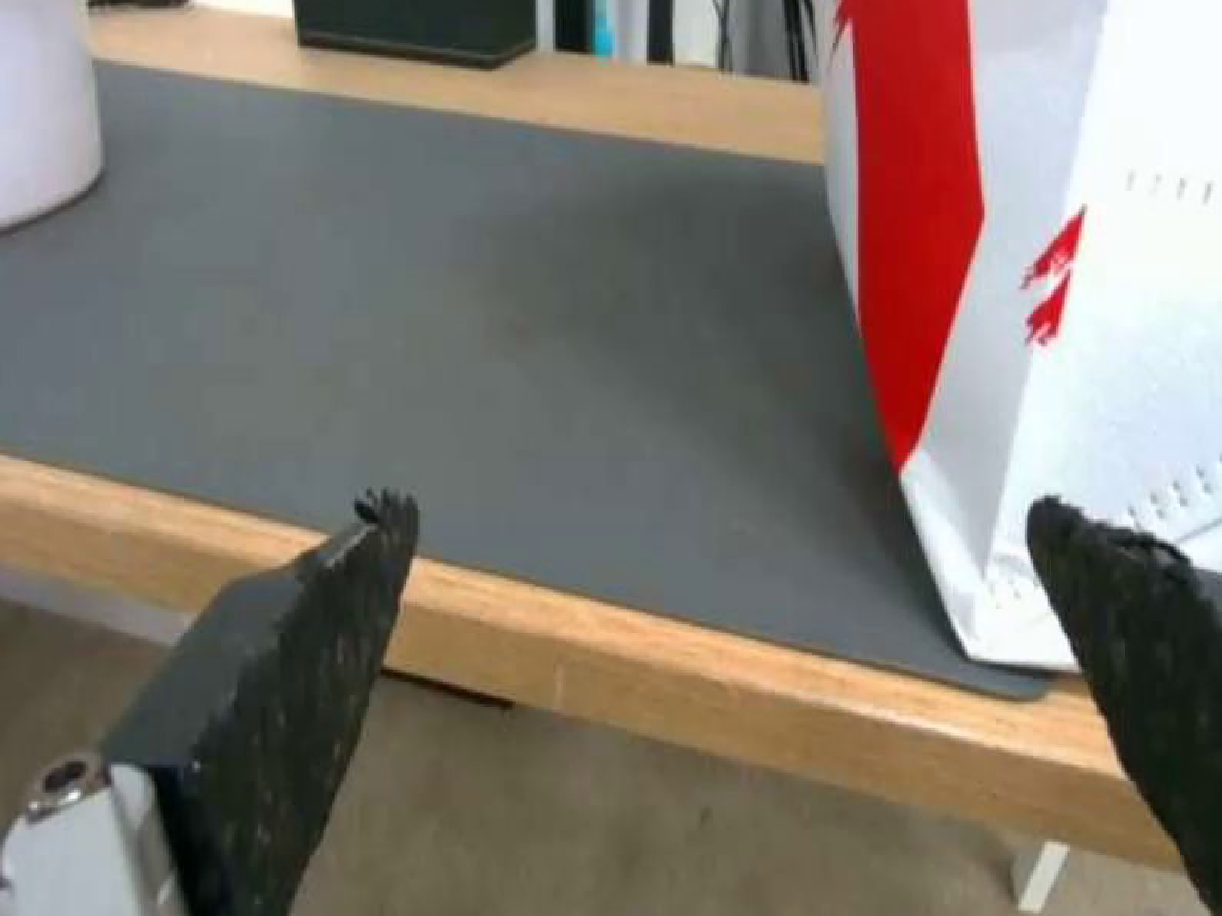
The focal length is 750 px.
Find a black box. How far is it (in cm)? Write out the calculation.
Location: (461, 17)
Opposite edges: (295, 18), (534, 18)
Size in pixels = 534 − 295 = 239 px
Actual size ≈ 22.5 cm
Depth = focal length × actual size ÷ size in pixels = 750 × 22.5 ÷ 239 = 70.6 cm
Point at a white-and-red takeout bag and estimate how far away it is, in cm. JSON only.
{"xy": [1118, 182], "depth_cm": 17.2}
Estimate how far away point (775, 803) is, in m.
1.14
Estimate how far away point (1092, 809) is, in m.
0.22
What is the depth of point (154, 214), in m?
0.40
